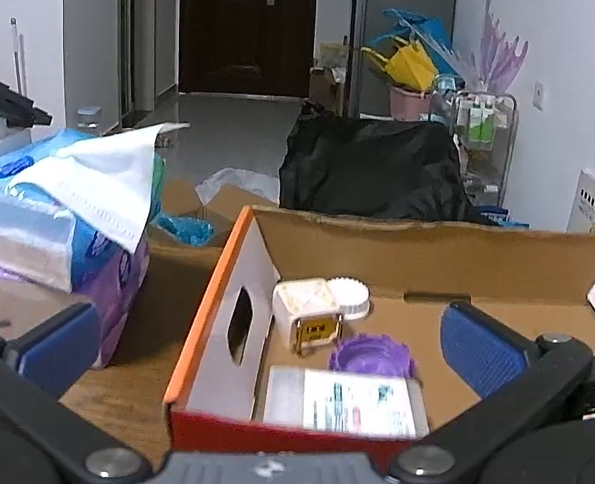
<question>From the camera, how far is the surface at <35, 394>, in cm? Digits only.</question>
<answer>7.5</answer>
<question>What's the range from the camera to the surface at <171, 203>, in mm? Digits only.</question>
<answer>1864</answer>
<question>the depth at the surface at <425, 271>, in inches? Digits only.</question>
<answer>17.2</answer>
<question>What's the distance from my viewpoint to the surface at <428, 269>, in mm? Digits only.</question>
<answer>435</answer>
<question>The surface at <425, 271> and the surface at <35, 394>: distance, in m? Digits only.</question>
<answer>0.390</answer>
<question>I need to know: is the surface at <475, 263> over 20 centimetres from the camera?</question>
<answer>yes</answer>
